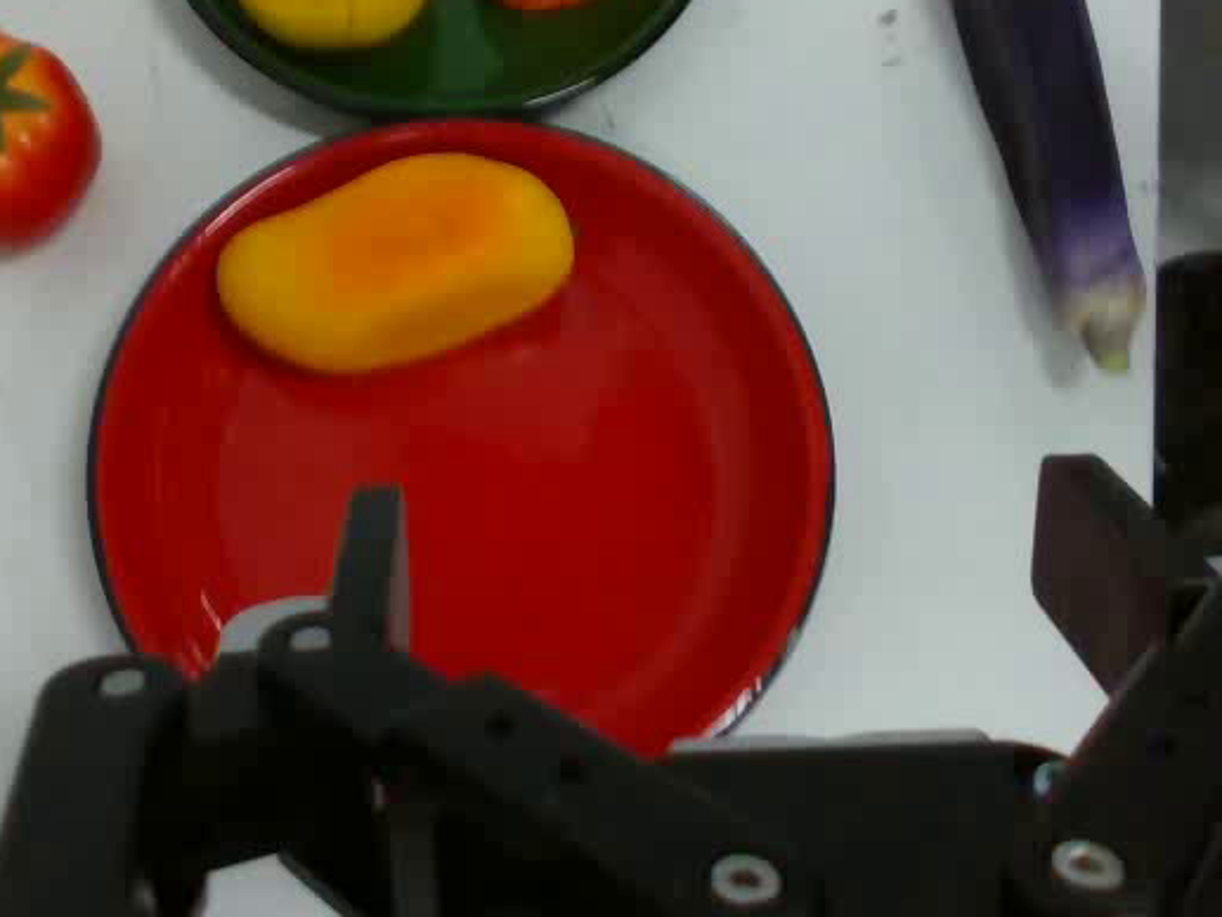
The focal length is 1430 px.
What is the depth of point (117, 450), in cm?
47.4
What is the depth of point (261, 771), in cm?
13.1
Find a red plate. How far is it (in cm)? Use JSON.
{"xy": [625, 490], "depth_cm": 50.4}
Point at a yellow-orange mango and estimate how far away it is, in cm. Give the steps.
Location: (395, 261)
Opposite edges: (247, 334), (555, 196)
Size in pixels = sqrt((555 - 247)^2 + (334 - 196)^2) = 338 px
Actual size ≈ 11.5 cm
Distance = focal length * actual size / size in pixels = 1430 * 11.5 / 338 = 48.7 cm
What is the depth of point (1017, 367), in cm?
52.5
